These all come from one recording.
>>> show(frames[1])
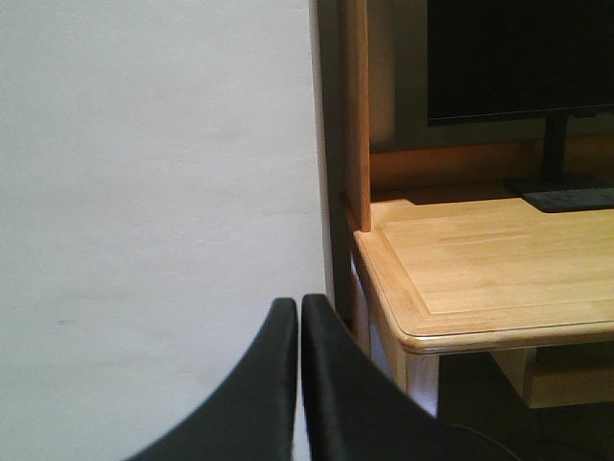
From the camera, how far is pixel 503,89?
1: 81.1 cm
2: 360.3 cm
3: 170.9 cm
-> 1: 81.1 cm
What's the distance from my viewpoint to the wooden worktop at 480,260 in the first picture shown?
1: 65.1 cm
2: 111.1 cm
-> 1: 65.1 cm
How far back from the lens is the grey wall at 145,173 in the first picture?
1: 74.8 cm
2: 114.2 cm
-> 1: 74.8 cm
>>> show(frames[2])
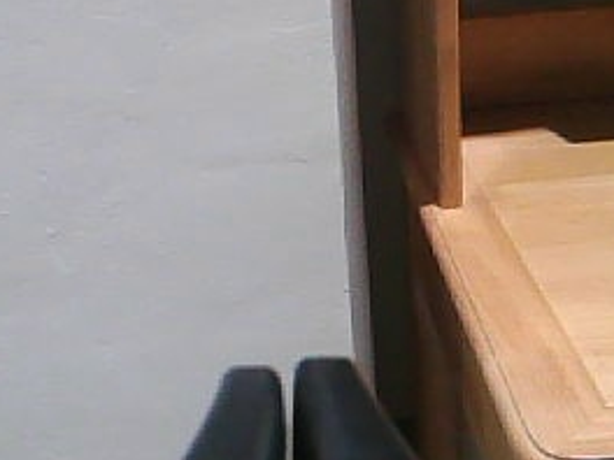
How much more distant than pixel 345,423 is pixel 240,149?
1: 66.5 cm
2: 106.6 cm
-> 1: 66.5 cm
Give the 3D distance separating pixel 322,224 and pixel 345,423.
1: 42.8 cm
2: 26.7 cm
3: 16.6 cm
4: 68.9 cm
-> 4: 68.9 cm
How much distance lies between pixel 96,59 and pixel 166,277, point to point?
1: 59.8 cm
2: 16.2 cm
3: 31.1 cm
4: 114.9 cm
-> 2: 16.2 cm
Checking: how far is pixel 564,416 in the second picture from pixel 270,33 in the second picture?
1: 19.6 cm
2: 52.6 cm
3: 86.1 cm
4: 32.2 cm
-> 4: 32.2 cm
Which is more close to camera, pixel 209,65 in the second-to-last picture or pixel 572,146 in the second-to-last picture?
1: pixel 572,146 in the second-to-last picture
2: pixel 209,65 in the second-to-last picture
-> 2: pixel 209,65 in the second-to-last picture
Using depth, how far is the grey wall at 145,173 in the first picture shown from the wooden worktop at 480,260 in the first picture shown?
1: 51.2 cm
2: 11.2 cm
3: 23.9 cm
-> 1: 51.2 cm
